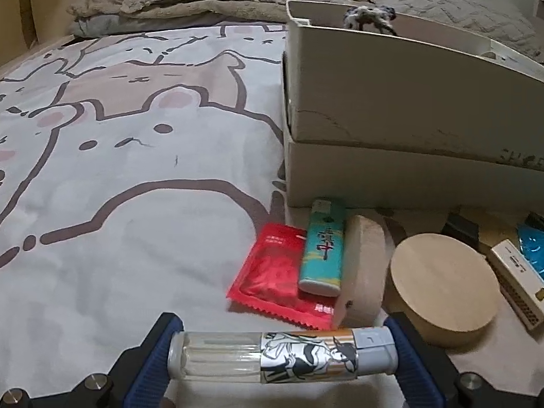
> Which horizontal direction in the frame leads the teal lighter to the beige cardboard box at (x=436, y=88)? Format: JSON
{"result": "right"}
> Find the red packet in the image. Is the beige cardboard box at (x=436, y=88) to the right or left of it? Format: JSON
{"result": "right"}
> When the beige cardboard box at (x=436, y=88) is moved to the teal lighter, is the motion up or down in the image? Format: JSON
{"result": "down"}
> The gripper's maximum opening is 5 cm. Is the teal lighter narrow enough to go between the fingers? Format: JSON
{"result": true}
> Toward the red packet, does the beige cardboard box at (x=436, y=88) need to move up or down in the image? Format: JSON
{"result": "down"}
